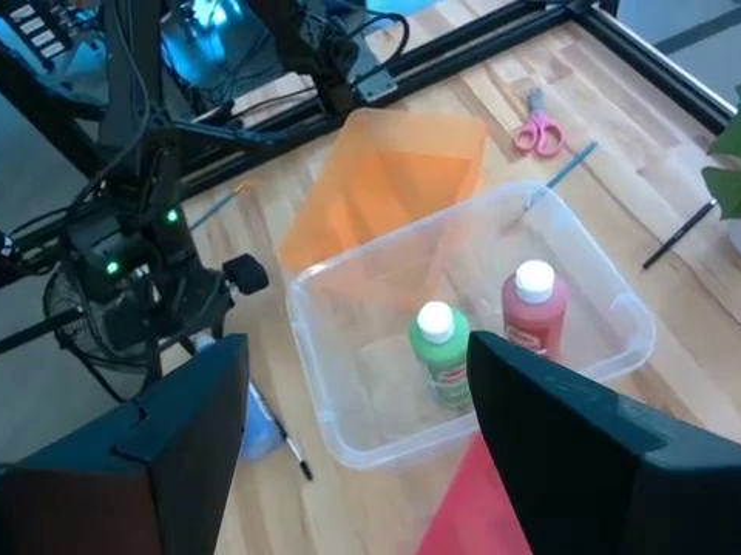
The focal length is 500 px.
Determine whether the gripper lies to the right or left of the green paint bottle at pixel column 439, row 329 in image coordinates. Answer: left
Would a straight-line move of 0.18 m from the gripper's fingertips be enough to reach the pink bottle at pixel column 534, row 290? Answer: No.
